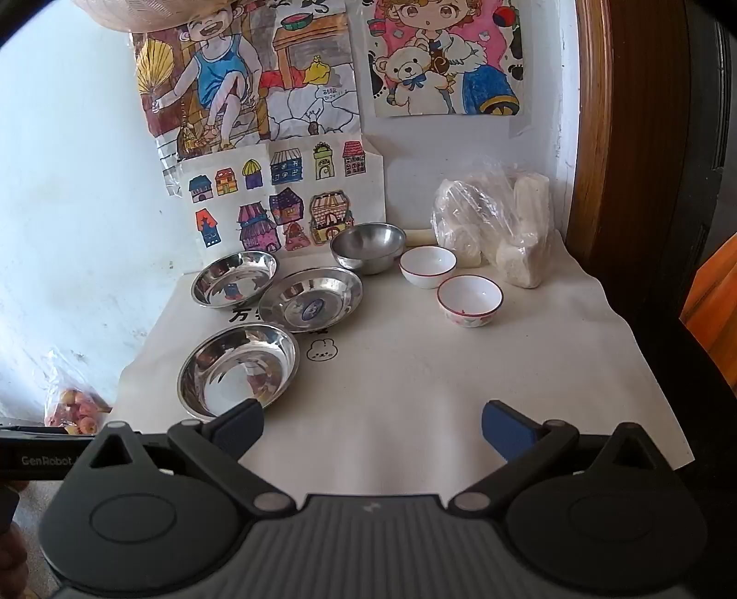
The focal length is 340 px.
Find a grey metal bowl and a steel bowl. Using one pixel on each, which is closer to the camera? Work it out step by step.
Grey metal bowl: pixel (247, 361), depth ≈ 42.6 cm
Steel bowl: pixel (313, 298), depth ≈ 53.1 cm
Comparison: 42.6 < 53.1
Closer to the camera: grey metal bowl
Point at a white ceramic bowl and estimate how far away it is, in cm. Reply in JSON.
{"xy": [469, 300], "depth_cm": 46.7}
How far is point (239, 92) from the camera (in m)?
0.438
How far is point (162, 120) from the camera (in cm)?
43.9
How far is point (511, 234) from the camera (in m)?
0.454
